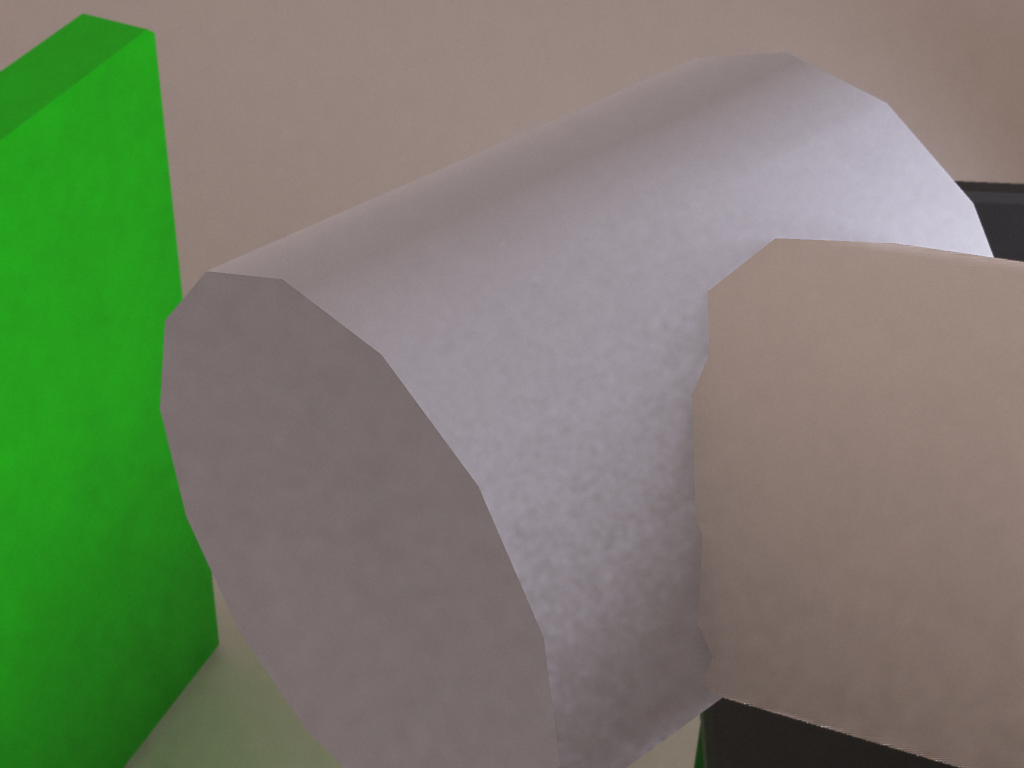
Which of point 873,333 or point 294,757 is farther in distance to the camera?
point 294,757

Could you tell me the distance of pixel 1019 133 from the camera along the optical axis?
9.461 feet

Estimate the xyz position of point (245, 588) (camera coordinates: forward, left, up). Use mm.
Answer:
(318, 48, -37)

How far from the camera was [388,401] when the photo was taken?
25.0 cm

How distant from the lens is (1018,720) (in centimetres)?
24.4

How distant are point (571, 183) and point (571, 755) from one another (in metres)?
0.091

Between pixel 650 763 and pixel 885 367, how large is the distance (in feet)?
5.353

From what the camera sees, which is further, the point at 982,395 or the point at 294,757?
the point at 294,757

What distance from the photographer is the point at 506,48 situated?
3.059 m

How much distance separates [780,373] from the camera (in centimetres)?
25.9

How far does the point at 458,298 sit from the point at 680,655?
0.064 metres

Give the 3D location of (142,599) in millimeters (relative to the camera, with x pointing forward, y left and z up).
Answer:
(1738, 367, -214)

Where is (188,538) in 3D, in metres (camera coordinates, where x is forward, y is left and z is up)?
(1.795, 0.332, -0.159)

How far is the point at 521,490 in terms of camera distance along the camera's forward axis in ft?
0.801

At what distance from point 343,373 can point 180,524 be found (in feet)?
5.090

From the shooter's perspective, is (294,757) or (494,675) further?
(294,757)

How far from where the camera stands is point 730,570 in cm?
26.0

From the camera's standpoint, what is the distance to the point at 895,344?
0.835ft

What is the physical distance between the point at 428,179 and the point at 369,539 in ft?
0.213

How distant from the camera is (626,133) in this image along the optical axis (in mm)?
295

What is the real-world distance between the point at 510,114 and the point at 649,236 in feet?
8.665
